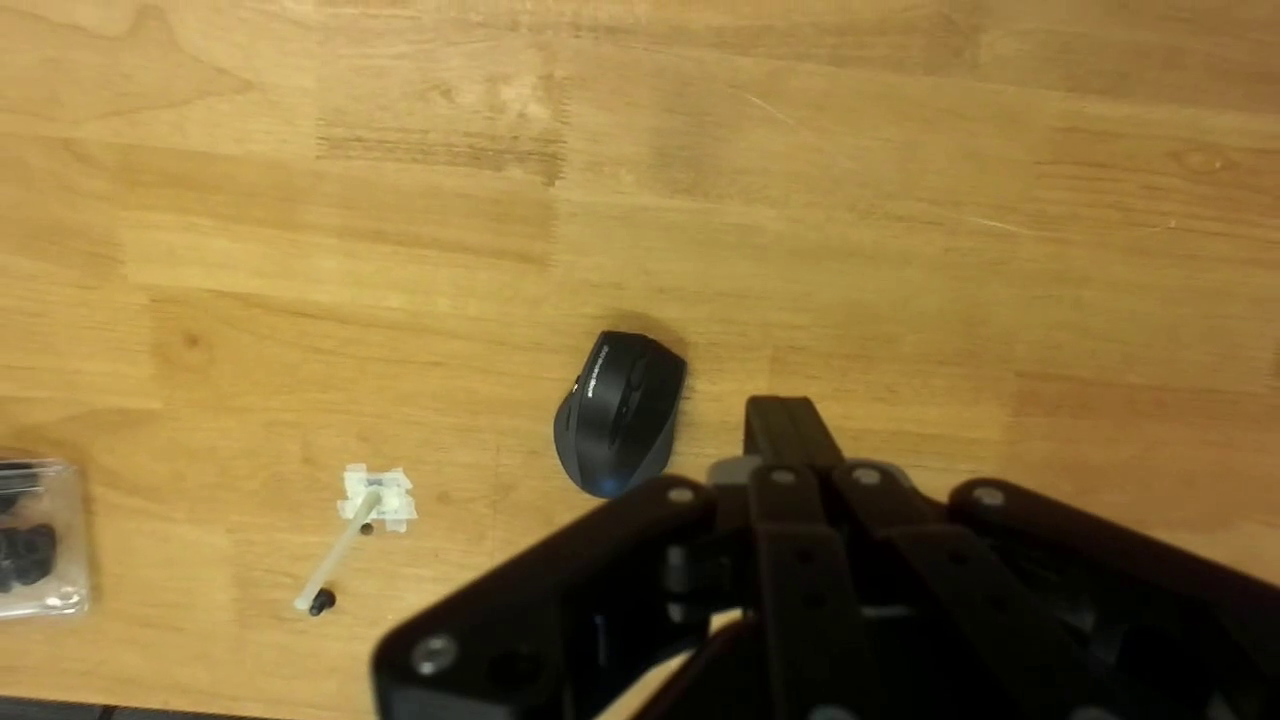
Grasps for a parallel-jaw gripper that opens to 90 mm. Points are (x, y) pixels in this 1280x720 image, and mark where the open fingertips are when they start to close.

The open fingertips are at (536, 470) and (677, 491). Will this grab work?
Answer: No

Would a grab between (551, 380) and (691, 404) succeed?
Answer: Yes

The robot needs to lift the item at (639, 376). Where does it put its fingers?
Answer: [[538, 403], [689, 422]]

